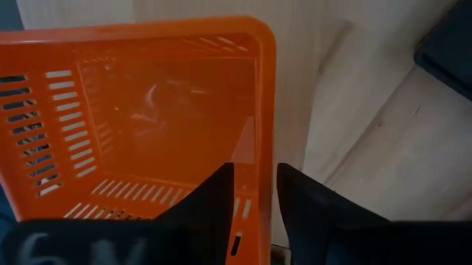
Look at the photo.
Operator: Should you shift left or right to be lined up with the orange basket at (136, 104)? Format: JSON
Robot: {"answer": "left"}
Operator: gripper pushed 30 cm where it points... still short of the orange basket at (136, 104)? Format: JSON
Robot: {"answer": false}
